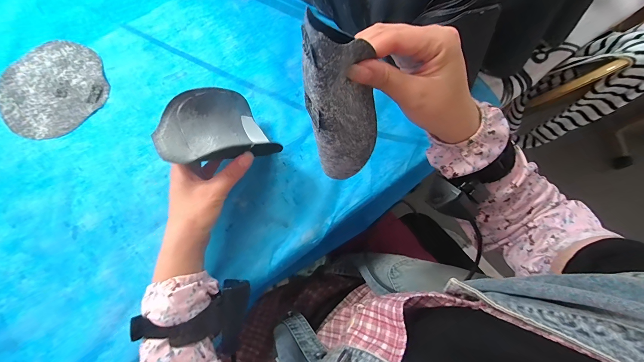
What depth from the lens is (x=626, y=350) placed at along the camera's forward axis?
0.167 meters

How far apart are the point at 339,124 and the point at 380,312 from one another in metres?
0.178

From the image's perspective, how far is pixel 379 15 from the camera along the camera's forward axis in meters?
0.372

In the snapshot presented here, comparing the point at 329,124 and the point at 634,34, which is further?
the point at 634,34

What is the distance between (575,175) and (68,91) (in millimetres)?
1744

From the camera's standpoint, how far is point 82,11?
446 millimetres

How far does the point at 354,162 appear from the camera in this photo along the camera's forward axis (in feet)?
0.847

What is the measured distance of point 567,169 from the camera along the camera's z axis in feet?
4.252

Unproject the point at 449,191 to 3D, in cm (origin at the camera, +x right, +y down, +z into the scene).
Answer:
(12.0, 1.0, 27.5)

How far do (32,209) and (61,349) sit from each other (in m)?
0.176

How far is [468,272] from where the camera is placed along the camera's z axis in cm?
40.3

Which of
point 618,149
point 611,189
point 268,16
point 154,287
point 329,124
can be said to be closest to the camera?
point 329,124

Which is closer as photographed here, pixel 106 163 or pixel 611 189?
pixel 106 163

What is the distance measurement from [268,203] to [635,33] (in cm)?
53.3

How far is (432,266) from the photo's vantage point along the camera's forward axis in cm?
43.0

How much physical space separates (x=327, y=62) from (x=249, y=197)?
10.07 inches

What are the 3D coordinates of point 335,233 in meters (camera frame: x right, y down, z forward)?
(0.022, 0.086, 0.484)

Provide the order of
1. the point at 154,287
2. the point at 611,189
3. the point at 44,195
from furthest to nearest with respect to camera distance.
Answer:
the point at 611,189 > the point at 44,195 > the point at 154,287

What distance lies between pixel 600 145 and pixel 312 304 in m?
1.250

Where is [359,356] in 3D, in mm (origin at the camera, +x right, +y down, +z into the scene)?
(32, 148, 248)

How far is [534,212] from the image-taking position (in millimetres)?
311

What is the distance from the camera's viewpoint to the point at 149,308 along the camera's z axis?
0.271 meters

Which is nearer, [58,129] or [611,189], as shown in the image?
[58,129]
